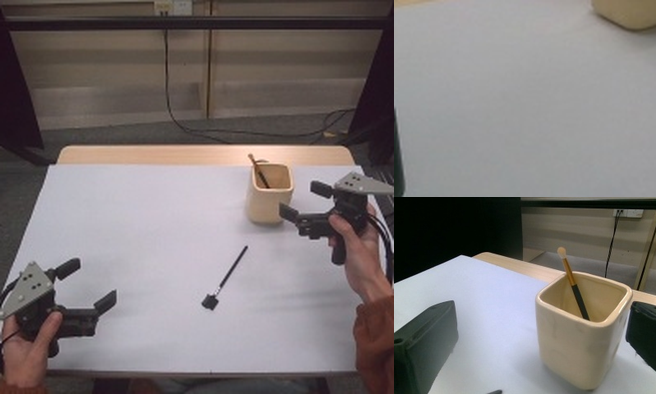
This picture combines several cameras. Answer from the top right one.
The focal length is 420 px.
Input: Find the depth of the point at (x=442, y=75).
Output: ~35.1 cm
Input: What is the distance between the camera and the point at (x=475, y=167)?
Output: ~26.1 cm
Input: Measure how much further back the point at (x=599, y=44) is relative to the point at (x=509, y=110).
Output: ~9.9 cm
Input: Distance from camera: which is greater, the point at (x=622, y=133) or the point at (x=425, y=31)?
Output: The point at (x=425, y=31)
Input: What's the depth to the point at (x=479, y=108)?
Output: ~31.4 cm
